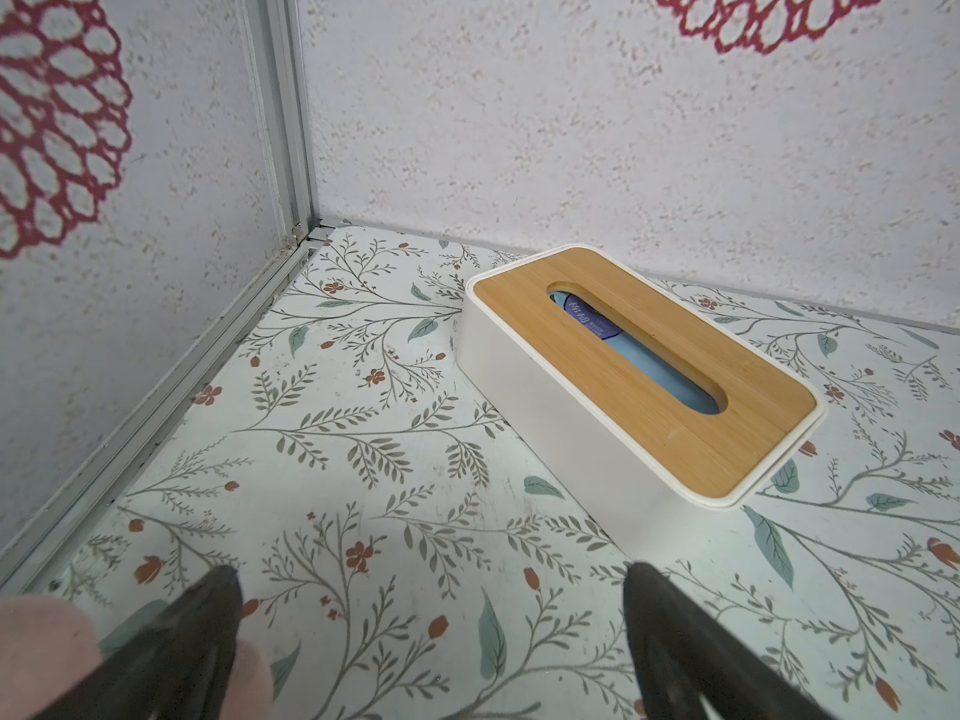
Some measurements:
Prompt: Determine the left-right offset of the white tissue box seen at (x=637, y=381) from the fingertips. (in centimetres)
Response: Right by 9.6 centimetres

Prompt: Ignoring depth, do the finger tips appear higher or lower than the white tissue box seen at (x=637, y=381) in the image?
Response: Lower

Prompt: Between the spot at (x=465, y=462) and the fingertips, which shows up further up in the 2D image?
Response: The spot at (x=465, y=462)

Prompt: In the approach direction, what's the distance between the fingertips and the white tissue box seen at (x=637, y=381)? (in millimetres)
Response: About 110 millimetres

